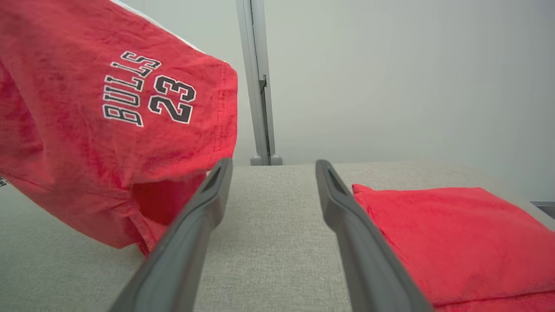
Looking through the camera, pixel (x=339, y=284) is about 7.7 inches away.
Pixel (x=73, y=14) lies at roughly 5.5 inches from the camera.
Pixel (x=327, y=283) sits 7.8 inches from the camera.
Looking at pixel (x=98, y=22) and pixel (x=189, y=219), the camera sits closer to pixel (x=189, y=219).
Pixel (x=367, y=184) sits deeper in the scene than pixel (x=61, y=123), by 7.5 inches.
